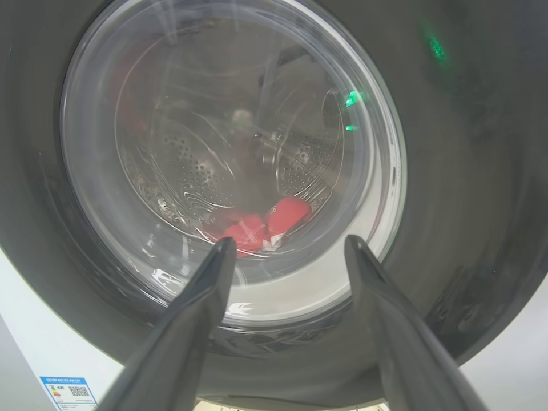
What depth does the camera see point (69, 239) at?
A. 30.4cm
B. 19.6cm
A.
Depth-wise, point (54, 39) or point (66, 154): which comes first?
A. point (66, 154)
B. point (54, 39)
B.
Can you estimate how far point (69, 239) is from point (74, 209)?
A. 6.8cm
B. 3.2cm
B.
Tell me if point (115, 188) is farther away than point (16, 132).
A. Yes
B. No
A.
